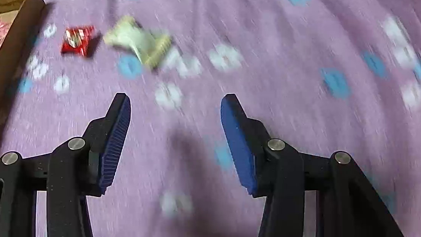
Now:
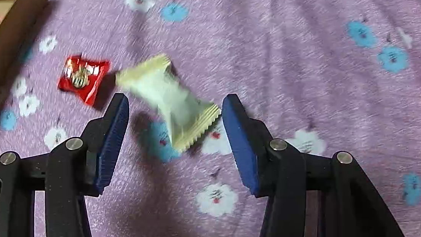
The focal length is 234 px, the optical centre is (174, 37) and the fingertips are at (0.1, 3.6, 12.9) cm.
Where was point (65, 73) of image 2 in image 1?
[65, 40]
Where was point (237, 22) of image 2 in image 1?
out of view
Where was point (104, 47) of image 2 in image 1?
[90, 21]
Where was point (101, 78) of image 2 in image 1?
[89, 37]
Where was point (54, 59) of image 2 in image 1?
[55, 37]
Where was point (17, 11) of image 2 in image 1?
[23, 13]
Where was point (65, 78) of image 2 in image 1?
[65, 43]
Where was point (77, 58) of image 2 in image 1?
[72, 29]
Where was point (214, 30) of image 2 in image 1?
out of view
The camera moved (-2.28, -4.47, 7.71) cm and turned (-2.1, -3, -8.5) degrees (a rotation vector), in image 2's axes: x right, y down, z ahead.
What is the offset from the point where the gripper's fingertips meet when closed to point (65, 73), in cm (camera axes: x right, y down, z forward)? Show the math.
In image 1: (65, 40)
Lens distortion: too large to triangulate
Depth: about 13.9 cm
Right of the camera: about -7.1 cm
Down from the camera: about 2.3 cm
Offset = (right, down, depth) - fingertips = (-7.1, 2.3, 13.9) - (0.1, 3.6, 12.9) = (-7.2, -1.3, 1.0) cm
Would closing now pinch that exact spot? no
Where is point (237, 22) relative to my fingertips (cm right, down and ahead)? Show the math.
In image 1: out of view, so can't triangulate
Depth: about 15.5 cm
Right of the camera: about 4.3 cm
Down from the camera: about -1.1 cm
Offset = (right, down, depth) - fingertips = (4.3, -1.1, 15.5) - (0.1, 3.6, 12.9) = (4.2, -4.7, 2.6) cm
Would closing now pinch that exact spot? no
